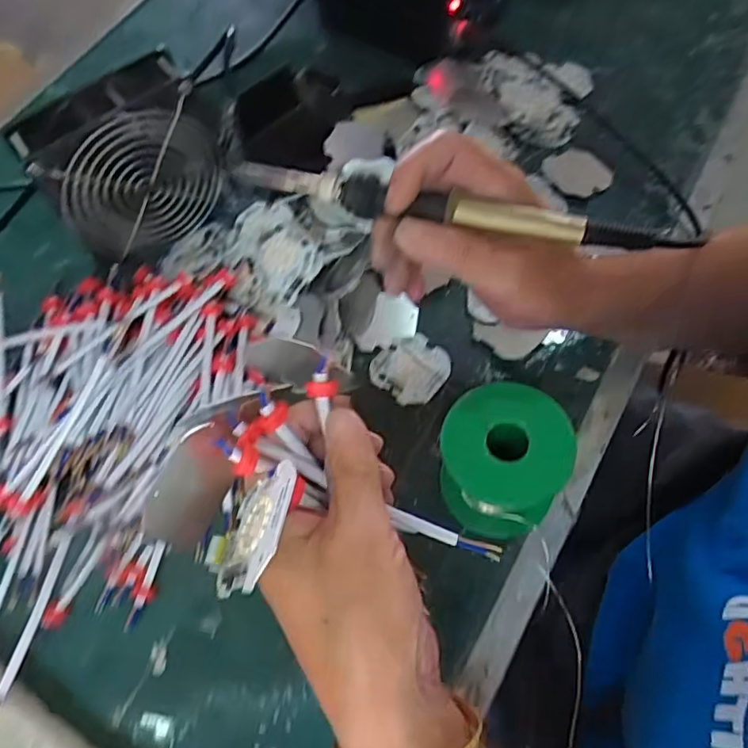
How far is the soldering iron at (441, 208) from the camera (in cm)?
28.4
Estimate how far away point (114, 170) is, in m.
0.39
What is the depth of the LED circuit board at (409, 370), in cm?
40.7
